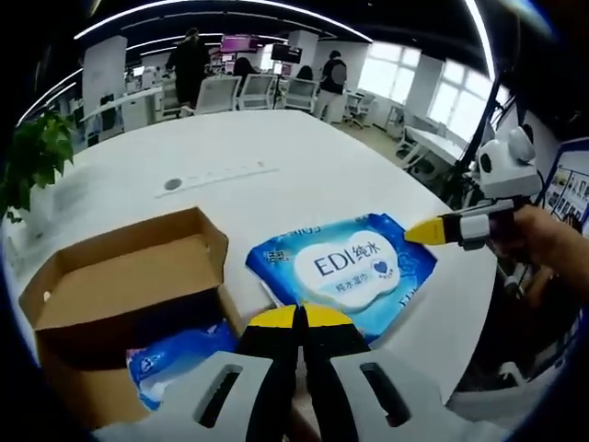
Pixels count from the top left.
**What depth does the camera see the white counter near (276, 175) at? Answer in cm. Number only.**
42.4

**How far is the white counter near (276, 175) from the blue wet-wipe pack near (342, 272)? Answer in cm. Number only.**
31.6

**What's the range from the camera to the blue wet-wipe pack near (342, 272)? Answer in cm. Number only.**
15.6

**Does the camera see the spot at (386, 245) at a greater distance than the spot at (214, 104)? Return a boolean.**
False

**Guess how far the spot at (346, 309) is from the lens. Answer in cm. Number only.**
13.3

